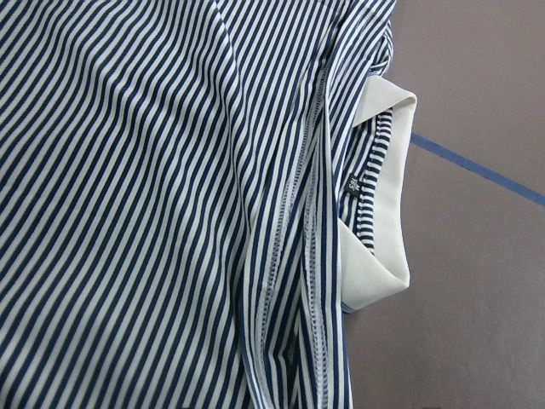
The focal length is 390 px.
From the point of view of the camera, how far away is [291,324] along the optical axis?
228 mm

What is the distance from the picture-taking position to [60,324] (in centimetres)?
20.1

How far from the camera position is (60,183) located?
229 millimetres

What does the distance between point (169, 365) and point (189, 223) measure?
0.259 ft

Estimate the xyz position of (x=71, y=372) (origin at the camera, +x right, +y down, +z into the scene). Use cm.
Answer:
(-10.1, 8.5, 19.6)

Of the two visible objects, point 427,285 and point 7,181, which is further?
point 427,285

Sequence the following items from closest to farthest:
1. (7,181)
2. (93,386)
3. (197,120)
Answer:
(93,386)
(7,181)
(197,120)

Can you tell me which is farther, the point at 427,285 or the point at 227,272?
the point at 427,285

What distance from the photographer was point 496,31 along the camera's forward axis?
408mm

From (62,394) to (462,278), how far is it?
0.26m

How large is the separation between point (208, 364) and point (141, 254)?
0.238 ft

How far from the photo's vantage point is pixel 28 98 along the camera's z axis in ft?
0.80

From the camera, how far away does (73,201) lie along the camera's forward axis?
8.96 inches

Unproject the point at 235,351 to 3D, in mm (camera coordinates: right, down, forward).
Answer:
(-21, 81, 216)

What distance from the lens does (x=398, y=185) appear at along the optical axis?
0.29 meters

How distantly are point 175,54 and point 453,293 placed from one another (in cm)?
26.1

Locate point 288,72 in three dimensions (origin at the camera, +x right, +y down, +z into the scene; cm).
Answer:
(1.1, -10.1, 30.6)

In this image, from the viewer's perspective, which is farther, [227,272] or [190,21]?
[190,21]

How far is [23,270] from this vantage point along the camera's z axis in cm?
20.7

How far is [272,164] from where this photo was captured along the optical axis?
25.7cm

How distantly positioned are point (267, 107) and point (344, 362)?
176 mm

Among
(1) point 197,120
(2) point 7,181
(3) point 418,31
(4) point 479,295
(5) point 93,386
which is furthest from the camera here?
(3) point 418,31

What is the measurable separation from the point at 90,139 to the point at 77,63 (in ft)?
0.18
